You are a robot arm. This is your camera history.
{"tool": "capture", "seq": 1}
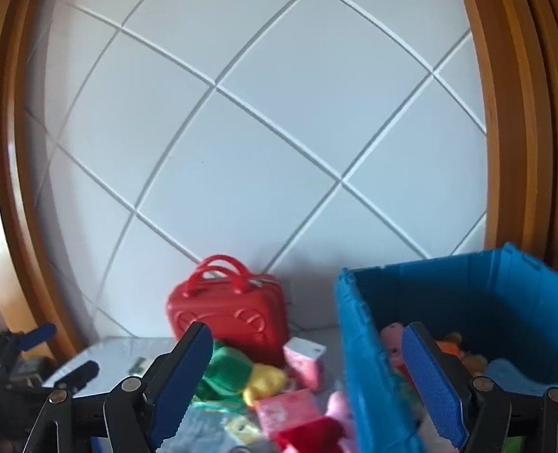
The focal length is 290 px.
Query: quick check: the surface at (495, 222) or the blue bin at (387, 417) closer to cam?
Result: the blue bin at (387, 417)
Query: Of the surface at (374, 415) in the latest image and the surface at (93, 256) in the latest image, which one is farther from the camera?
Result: the surface at (93, 256) in the latest image
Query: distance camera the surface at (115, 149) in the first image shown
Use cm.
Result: 72.2 centimetres
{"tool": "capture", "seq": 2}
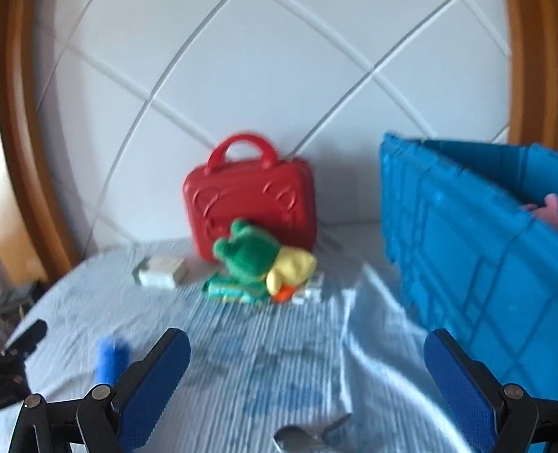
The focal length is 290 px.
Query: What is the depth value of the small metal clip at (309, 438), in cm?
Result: 29.2 centimetres
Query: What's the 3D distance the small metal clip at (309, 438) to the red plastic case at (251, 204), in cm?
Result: 45.8 centimetres
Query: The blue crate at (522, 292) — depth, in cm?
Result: 14.0 centimetres
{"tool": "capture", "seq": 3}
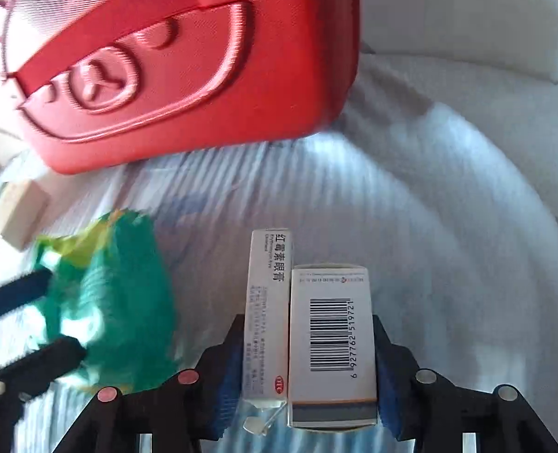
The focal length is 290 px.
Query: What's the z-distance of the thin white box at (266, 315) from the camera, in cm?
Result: 10.2 centimetres
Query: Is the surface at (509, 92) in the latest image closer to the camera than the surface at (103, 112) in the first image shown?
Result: yep
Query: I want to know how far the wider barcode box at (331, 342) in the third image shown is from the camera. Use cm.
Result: 9.1 centimetres
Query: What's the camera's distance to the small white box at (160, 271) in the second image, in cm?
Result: 65.6 centimetres
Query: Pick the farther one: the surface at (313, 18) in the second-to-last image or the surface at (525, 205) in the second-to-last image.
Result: the surface at (313, 18) in the second-to-last image
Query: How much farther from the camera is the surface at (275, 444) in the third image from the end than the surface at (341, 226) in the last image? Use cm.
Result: 29.0 centimetres
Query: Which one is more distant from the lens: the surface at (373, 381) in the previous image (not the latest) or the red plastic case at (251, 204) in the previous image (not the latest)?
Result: the red plastic case at (251, 204) in the previous image (not the latest)
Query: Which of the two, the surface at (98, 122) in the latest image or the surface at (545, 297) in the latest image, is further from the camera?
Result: the surface at (98, 122) in the latest image
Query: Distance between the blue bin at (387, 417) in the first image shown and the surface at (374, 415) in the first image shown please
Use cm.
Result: 2.3 centimetres
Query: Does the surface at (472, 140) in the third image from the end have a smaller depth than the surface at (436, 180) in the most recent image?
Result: nope
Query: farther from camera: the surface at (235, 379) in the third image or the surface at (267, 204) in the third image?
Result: the surface at (267, 204) in the third image
